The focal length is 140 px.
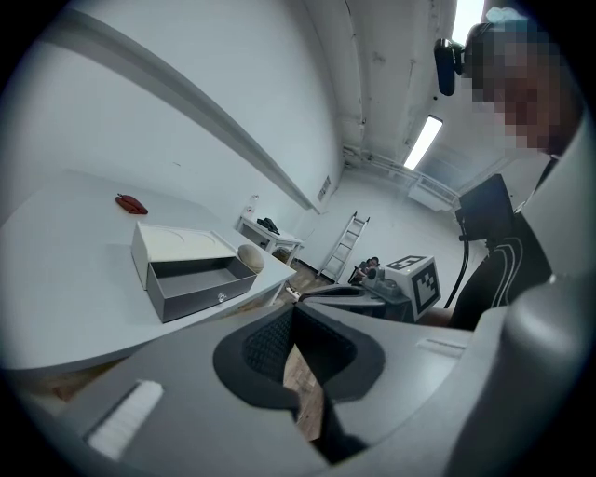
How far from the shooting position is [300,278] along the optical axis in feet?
9.454

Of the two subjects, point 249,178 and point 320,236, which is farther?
point 320,236

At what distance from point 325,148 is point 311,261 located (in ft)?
8.777

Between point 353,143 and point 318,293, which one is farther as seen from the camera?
point 353,143

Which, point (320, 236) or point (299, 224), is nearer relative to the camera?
point (299, 224)

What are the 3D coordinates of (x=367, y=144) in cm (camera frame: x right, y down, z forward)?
(154.5, -206.9, 258.5)

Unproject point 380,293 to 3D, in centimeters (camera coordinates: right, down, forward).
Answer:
(11.0, 7.4, 16.4)

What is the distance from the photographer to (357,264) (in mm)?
3341

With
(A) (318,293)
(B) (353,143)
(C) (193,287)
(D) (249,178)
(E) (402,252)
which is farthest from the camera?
(E) (402,252)

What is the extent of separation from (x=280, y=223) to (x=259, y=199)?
0.799 meters

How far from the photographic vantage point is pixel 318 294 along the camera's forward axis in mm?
202

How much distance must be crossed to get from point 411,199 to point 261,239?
390.5cm

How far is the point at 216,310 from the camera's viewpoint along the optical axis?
0.822 ft

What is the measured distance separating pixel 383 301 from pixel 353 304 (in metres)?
0.039

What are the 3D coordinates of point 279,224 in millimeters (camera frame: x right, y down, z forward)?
(-319, -255, 2506)

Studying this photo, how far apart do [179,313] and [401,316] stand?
32.6 centimetres

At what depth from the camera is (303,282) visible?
2742 mm

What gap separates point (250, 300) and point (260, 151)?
1.436 meters

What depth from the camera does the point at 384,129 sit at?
193.2 centimetres

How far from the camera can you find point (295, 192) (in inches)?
94.59

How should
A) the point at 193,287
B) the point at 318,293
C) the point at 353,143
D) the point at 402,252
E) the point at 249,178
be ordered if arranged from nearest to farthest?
1. the point at 318,293
2. the point at 193,287
3. the point at 249,178
4. the point at 353,143
5. the point at 402,252

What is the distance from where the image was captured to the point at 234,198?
1.423 meters

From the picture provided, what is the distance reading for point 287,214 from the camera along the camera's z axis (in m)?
2.562
